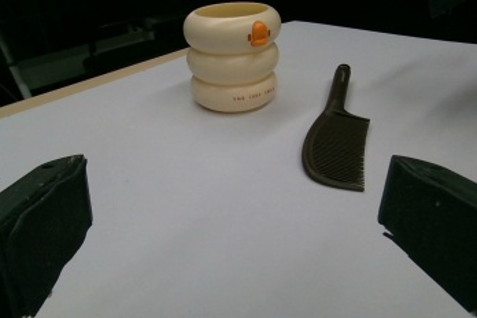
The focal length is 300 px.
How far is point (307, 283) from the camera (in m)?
0.172
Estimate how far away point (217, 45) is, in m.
0.288
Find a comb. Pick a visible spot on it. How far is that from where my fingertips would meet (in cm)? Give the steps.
Where the fingertips would meet: pixel (240, 169), depth ≈ 11.2 cm
Comb: pixel (336, 137), depth ≈ 27.2 cm
Ahead = object depth - fingertip depth = 27.2 - 11.2 = 16.0 cm
Right of the fingertips ≈ 10.2 cm
Down from the fingertips ≈ -2.7 cm
Distance = √(ahead² + right² + down²) = √(16.0² + 10.2² + (-2.7)²) = 19.2 cm
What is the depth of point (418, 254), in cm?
7.7
